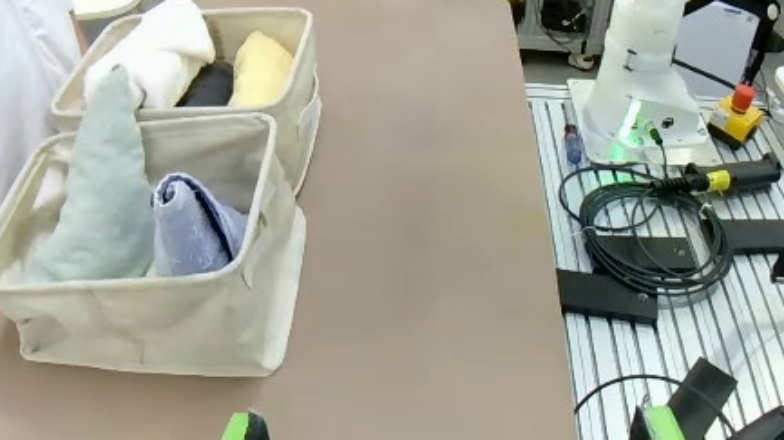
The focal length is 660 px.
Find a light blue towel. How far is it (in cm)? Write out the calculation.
Location: (201, 230)
Edge pixels: (200, 181), (200, 272)
Span in pixels = 272 - 181 = 91 px
True span ≈ 7.0 cm
Depth = focal length * true span / span in pixels = 660 * 7.0 / 91 = 50.8 cm
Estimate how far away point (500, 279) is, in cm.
66.5
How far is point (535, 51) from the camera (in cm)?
267.5
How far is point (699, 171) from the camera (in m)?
0.972
